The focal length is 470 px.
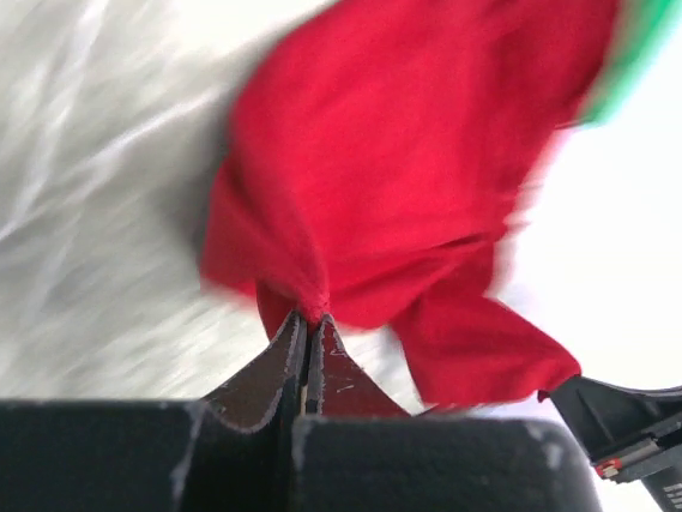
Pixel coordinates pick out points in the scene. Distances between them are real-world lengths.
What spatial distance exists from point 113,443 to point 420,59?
0.405 metres

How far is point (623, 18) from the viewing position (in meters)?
0.528

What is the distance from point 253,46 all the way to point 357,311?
0.221 meters

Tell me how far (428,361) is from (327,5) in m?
0.296

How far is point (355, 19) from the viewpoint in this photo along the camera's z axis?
12.60 inches

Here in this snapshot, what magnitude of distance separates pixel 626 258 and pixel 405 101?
532mm

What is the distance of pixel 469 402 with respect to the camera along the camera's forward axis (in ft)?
1.338

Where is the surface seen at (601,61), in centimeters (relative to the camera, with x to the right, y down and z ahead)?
(29.6, -22.1, 53.9)

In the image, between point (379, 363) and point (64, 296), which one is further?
point (379, 363)

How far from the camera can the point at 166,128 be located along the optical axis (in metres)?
0.244

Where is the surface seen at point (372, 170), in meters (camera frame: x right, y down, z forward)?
(0.025, -0.069, 0.384)

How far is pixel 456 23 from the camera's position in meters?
0.403

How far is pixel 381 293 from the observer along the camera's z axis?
0.418 m

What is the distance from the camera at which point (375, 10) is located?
0.332 meters

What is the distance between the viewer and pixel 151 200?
0.248m

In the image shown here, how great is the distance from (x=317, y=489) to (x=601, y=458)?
427mm

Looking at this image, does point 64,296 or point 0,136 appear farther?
point 64,296

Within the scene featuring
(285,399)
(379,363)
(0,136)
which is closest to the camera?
(285,399)

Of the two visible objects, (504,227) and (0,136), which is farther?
(504,227)

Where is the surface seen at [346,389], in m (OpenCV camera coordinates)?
(0.001, 0.024, 0.085)

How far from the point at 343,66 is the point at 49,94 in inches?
7.44

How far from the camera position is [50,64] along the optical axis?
19.7 cm

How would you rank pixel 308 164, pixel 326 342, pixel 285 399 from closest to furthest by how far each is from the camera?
pixel 285 399 → pixel 326 342 → pixel 308 164
